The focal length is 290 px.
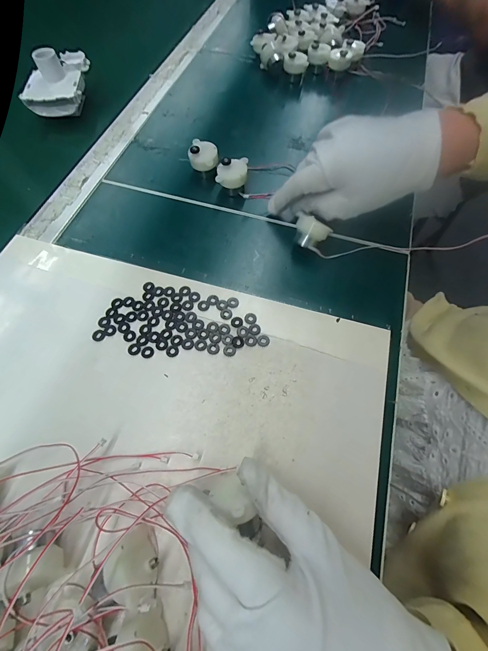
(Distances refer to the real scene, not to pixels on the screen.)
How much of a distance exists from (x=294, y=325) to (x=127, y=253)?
7.12 inches

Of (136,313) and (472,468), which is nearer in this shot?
(472,468)

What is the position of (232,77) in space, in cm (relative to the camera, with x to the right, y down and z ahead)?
(-1.6, -36.2, 42.3)

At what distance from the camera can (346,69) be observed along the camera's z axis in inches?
16.40

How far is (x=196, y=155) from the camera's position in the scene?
0.316 m

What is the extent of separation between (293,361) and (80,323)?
0.621 ft

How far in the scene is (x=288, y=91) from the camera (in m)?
0.420

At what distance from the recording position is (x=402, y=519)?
1.009ft

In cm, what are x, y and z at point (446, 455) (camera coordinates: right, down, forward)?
(16.2, 10.4, 23.3)

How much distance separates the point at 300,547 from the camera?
157mm

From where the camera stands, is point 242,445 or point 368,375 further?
point 368,375

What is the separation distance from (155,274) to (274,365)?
0.469 feet

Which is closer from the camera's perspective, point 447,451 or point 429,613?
point 429,613

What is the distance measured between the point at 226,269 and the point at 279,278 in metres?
0.052

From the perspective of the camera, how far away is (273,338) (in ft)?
0.830

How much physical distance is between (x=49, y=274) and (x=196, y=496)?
242mm

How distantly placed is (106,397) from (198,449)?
0.278ft

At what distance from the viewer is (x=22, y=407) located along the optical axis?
22.6 centimetres

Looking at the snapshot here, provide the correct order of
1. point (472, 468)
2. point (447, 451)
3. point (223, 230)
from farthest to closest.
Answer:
point (223, 230), point (447, 451), point (472, 468)

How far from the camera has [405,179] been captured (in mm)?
243

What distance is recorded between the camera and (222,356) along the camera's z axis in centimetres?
24.6

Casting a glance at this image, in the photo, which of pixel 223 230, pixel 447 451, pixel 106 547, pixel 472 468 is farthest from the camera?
pixel 223 230

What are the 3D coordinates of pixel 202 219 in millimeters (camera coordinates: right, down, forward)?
(-45, -115, 313)
